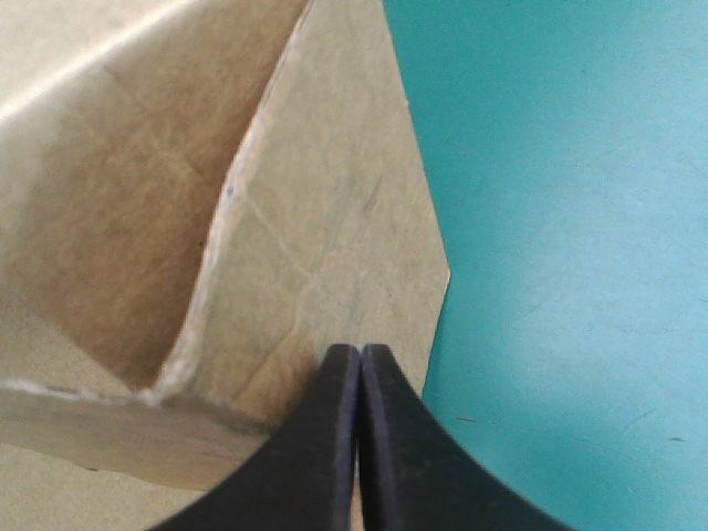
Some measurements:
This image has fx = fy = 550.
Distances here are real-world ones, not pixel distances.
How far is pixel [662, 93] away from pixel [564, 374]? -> approximately 5.3 in
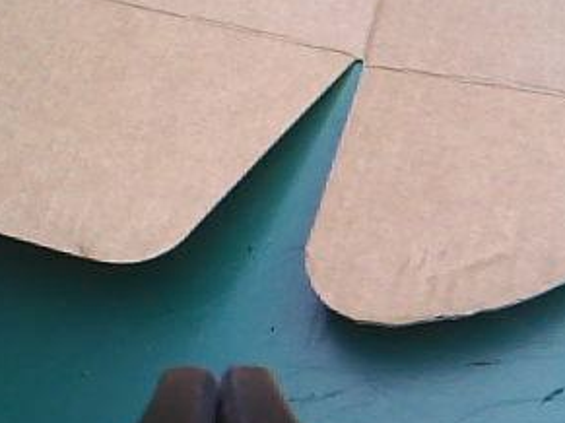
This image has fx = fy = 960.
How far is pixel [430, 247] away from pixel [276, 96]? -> approximately 2.7 in
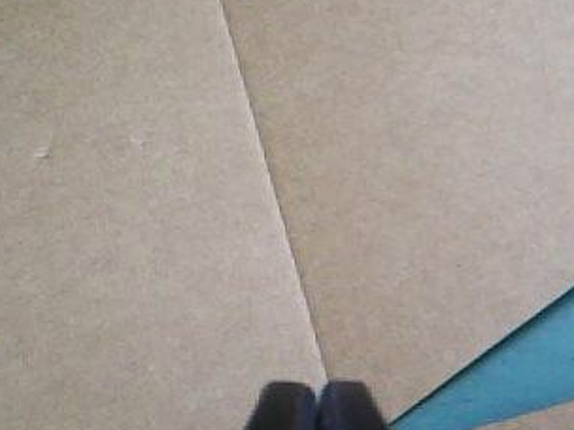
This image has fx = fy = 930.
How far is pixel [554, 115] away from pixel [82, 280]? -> approximately 5.6 in
